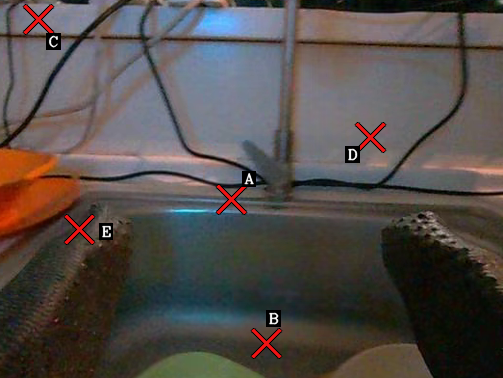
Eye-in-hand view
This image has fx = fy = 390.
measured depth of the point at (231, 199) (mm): 508
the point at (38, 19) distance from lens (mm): 479
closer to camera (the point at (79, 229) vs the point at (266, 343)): point at (79, 229)
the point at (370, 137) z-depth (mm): 542
